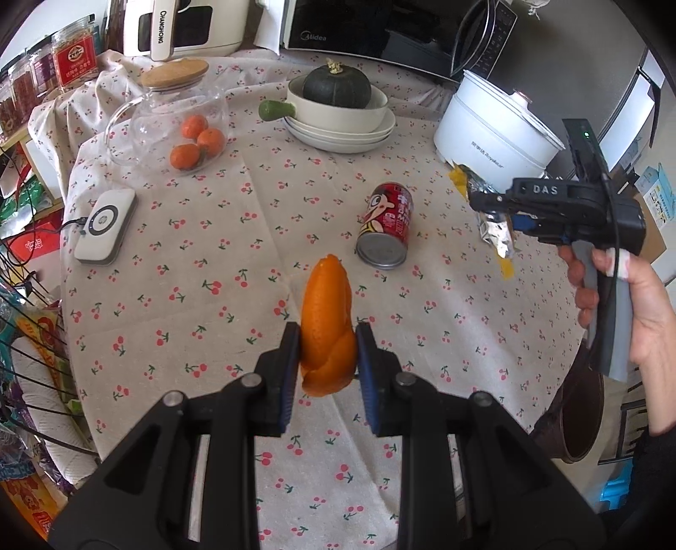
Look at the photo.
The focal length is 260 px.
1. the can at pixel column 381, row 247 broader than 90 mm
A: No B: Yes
A
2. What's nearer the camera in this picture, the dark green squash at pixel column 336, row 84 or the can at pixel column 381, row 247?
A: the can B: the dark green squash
A
